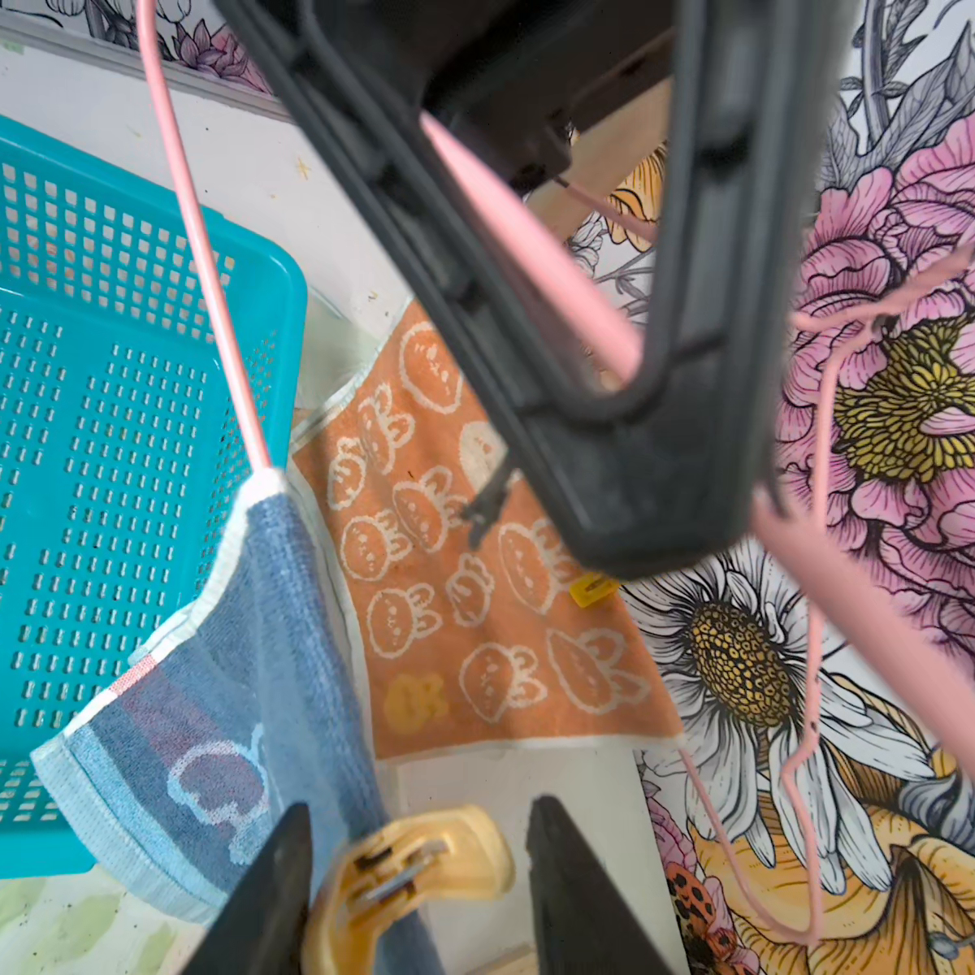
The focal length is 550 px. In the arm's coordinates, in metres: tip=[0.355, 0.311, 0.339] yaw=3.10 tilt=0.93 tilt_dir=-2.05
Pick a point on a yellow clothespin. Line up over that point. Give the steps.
Yellow clothespin: at (374, 871)
Where the gripper would land: (426, 821)
Gap right in the image ≈ -0.011 m
Gap up in the image ≈ -0.005 m
Image right, in the arm's axes = (cos(yaw), sin(yaw)) = (cos(3.10), sin(3.10)) = (-0.999, 0.042)
Image up, in the arm's axes = (-sin(yaw), cos(yaw)) = (-0.042, -0.999)
Move = gap right × image right + gap up × image up = -0.011 × (-0.999, 0.042) + (-0.005) × (-0.042, -0.999) = (0.011, 0.005) m
New position = tip + move = (0.355, 0.311) + (0.011, 0.005) = (0.366, 0.316) m
Length of the move = √(0.011² + 0.005²) = 0.012 m
Already lined up (within 0.02 m)? 0.012 < 0.02, so yes
